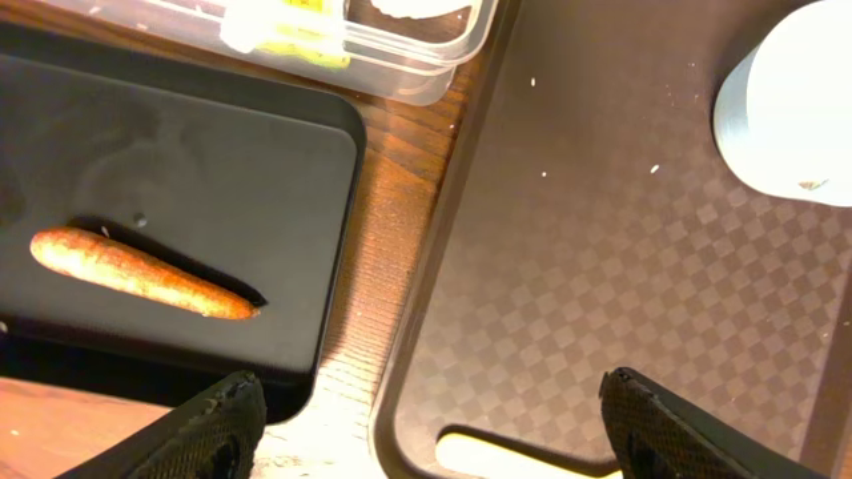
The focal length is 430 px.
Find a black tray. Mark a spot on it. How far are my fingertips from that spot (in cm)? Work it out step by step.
Where the fingertips would meet: pixel (424, 393), depth ≈ 9.5 cm
Black tray: pixel (217, 152), depth ≈ 27.6 cm
Forward = object depth - fingertip depth = 27.6 - 9.5 = 18.1 cm
Right of the fingertips ≈ -13.5 cm
Down from the fingertips ≈ -9.0 cm
Distance = √(forward² + right² + down²) = √(18.1² + (-13.5)² + (-9.0)²) = 24.3 cm
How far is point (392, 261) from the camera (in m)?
0.282
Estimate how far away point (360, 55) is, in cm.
21.7
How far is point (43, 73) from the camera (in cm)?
27.1
